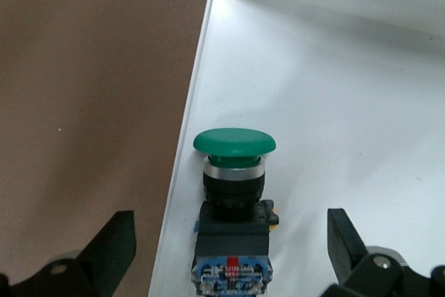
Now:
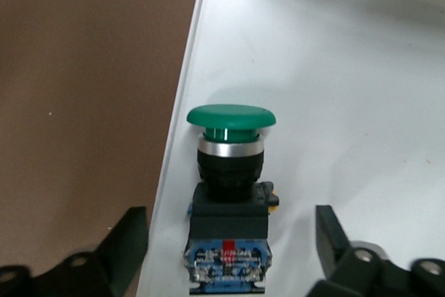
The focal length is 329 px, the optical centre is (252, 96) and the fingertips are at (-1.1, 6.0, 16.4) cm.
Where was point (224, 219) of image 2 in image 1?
[228, 237]
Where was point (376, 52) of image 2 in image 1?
[369, 77]
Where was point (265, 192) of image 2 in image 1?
[266, 211]
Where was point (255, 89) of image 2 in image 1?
[257, 112]
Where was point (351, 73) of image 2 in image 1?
[346, 97]
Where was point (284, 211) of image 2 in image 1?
[283, 227]
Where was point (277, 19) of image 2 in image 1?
[277, 47]
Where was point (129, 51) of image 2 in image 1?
[135, 69]
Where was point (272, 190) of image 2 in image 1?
[273, 209]
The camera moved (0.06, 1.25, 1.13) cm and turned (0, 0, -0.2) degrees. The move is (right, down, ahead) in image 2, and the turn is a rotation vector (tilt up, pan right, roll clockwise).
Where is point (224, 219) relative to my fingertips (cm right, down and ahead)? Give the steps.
Same point in image 1: (228, 237)
Lens distortion: small
With the camera's turn undone = (228, 237) rotated by (0, 0, 0.2) degrees = (228, 237)
Disparity in y = 237 - 219 = 18 px
Pixels from centre = 237 - 96 = 141 px
Depth = (focal length · move down - pixels from centre · move ahead) / disparity = (329 · 1.25 - 141 · 1.13) / 18 = (411.25 - 159.33) / 18 = 251.92 / 18 = 14.0 cm
Right of the camera = (x - centre x) · depth / focal length = (224 - 252) · 14.0 / 329 = -1.2 cm
Down from the camera = (y - centre y) · depth / focal length = (219 - 96) · 14.0 / 329 = 5.2 cm
From the fingertips = (right, down, depth) - fingertips = (-1.2, 5.2, 14.0) - (-1.1, 6.0, 16.4) = (-0.1, -0.8, -2.4) cm
If I closed now, would that point be between the fingertips? yes
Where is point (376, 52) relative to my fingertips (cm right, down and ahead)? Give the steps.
Same point in image 1: (369, 77)
Lens distortion: small
With the camera's turn undone = (369, 77) rotated by (0, 0, 0.2) degrees = (369, 77)
Disparity in y = 77 - 52 = 25 px
Pixels from centre = 77 - 96 = -19 px
Depth = (focal length · move down - pixels from centre · move ahead) / disparity = (329 · 1.25 - (-19) · 1.13) / 25 = (411.25 - (-21.47)) / 25 = 432.72 / 25 = 17.3 cm
Right of the camera = (x - centre x) · depth / focal length = (376 - 252) · 17.3 / 329 = 6.5 cm
Down from the camera = (y - centre y) · depth / focal length = (52 - 96) · 17.3 / 329 = -2.3 cm
From the fingertips = (right, down, depth) - fingertips = (6.5, -2.3, 17.3) - (-1.1, 6.0, 16.4) = (7.6, -8.3, 0.9) cm
If I closed now, would that point be between the fingertips? no
